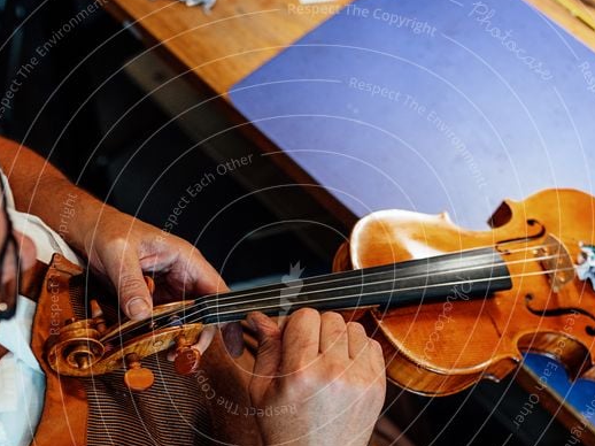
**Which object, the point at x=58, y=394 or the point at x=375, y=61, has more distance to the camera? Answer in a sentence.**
The point at x=375, y=61, it's more distant.

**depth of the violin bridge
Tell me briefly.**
Roughly 788 mm.

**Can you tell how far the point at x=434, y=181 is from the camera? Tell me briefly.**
Roughly 837 mm from the viewpoint.

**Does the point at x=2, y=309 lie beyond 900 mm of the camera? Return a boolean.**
false

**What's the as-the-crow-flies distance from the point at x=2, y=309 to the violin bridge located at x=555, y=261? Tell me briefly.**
Looks like 418 mm.

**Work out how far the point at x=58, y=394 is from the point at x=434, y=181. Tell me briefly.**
Just about 365 mm.

